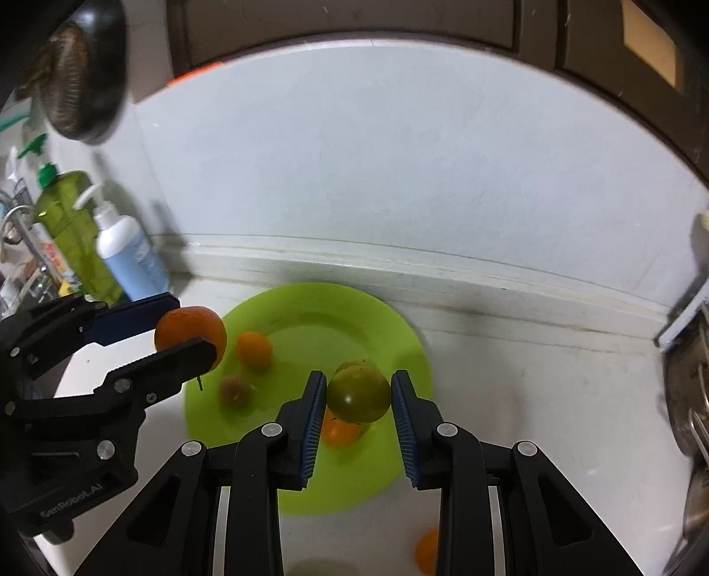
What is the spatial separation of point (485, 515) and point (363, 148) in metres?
0.225

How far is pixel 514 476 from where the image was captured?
5.6 centimetres

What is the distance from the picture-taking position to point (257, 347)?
22.7 centimetres

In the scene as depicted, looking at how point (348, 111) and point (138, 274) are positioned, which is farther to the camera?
point (138, 274)

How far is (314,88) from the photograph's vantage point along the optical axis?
154mm

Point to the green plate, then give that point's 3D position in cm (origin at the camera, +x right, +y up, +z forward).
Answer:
[381, 319], at (2.2, -1.4, 25.9)

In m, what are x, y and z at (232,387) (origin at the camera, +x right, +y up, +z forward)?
(-0.105, -0.069, 0.205)

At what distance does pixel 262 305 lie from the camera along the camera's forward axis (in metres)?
0.273

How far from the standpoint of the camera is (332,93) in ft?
0.511

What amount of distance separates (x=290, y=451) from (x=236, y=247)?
0.926ft

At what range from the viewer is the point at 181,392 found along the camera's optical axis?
0.747ft

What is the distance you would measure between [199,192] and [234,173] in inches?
2.26

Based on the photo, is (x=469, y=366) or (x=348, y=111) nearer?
(x=348, y=111)

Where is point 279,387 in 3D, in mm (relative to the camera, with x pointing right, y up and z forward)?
(-70, -74, 231)

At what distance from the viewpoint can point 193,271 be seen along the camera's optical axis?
32.7cm

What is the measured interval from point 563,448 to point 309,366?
26.2cm

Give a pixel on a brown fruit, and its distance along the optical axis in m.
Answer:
(235, 390), 0.204 m

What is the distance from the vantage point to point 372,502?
0.560 ft

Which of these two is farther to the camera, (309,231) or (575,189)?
(309,231)
